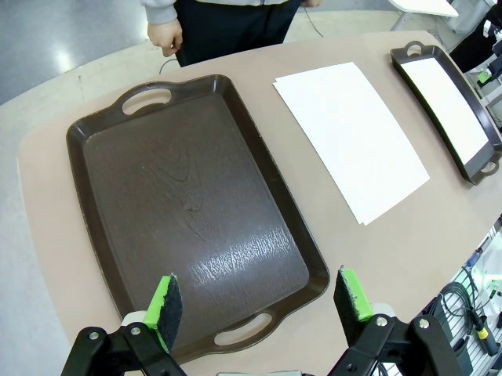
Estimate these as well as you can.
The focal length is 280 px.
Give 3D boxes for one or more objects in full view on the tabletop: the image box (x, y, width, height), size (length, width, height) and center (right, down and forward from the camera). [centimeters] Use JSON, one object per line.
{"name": "brown serving tray", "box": [67, 75, 262, 287], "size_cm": [41.2, 28.7, 2.3], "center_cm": [-9.2, 2.5, 39.4]}

